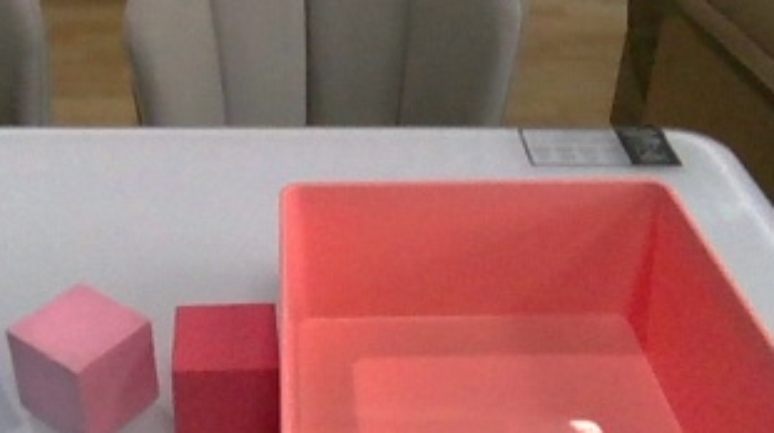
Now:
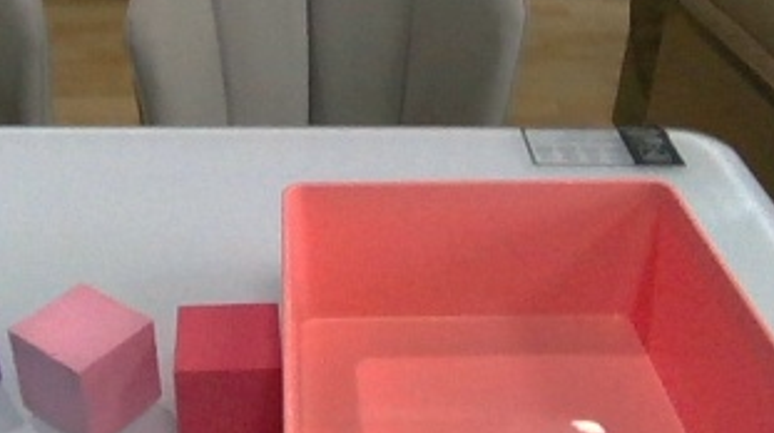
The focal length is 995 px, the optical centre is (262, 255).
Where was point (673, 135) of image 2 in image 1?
[670, 135]
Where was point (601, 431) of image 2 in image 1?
[597, 431]
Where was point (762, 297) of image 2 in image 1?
[759, 297]
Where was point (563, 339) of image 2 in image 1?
[561, 339]
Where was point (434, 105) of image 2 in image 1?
[431, 106]
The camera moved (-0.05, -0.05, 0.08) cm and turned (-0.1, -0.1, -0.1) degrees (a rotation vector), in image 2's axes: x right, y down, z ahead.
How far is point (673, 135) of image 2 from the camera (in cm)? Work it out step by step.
Match in image 1: (670, 135)
Lens distortion: small
Corrected for the turn = (670, 135) rotated by (0.1, 0.1, 0.1) degrees = (672, 134)
Disparity in x = 672 - 673 = -1 px, too small to triangulate
Estimated depth: about 91.5 cm
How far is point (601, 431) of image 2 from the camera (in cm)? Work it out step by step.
Match in image 1: (597, 431)
Lens distortion: small
Corrected for the turn = (597, 431) rotated by (0.1, 0.1, 0.1) degrees = (599, 430)
Disparity in x = 599 - 601 = -2 px, too small to triangulate
Estimated depth: about 58.3 cm
